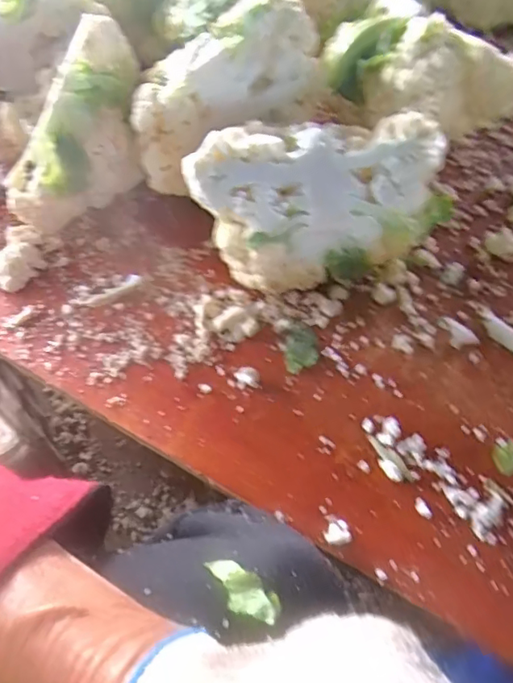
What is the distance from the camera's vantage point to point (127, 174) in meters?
0.447

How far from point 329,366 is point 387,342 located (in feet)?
0.154

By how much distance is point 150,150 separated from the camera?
1.371 ft

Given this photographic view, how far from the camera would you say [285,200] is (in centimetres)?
35.8

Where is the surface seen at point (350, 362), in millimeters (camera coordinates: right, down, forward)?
(67, 15, 384)

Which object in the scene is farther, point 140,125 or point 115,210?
point 115,210

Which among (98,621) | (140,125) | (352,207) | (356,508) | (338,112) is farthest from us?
(338,112)

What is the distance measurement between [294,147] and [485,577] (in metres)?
0.296

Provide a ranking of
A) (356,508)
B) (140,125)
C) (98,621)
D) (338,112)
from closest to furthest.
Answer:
(98,621)
(356,508)
(140,125)
(338,112)

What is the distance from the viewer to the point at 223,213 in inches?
14.42

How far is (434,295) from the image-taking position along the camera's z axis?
41.2 centimetres

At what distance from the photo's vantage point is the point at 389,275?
416 millimetres

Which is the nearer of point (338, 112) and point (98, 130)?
point (98, 130)

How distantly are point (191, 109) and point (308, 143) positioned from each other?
10.1 centimetres

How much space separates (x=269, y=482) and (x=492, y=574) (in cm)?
13.6

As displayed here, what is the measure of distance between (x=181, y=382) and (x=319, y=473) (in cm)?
11.5

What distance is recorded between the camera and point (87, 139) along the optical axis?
41.4 centimetres

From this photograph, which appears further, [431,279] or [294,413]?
[431,279]

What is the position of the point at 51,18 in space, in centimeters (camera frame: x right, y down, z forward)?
(-18.8, -29.7, 49.2)

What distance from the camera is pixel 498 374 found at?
0.374m

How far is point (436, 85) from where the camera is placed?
412 mm

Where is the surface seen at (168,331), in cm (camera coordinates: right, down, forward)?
(-6.6, -0.8, 40.3)

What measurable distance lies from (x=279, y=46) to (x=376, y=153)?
0.130 m
